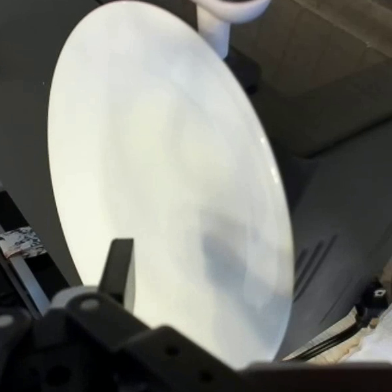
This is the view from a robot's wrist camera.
<question>Would you say the plate at <164, 139> or point <122, 172> is farther from the camera?</question>
<answer>Point <122, 172>.</answer>
<question>Range to point <127, 146>, in millimetres? Roughly is fine. Don't use digits.</question>
<answer>Two hundred nine millimetres.</answer>
<question>Give me the depth of point <332, 26>. (in millimetres) Roughly is fine. Don't use digits.</question>
<answer>Two hundred forty-three millimetres.</answer>
<question>Looking at this photo, what's the depth of point <10, 312>, in millimetres? Roughly is fine. Don't use digits.</question>
<answer>One hundred seven millimetres.</answer>
<question>Out of point <20, 39> and point <287, 95>, which one is the farther away?</question>
<answer>Point <20, 39>.</answer>
<question>Estimate the distance from the camera to point <149, 366>. (in millimetres) Roughly is fine. Don't use digits.</question>
<answer>Eighty-six millimetres.</answer>
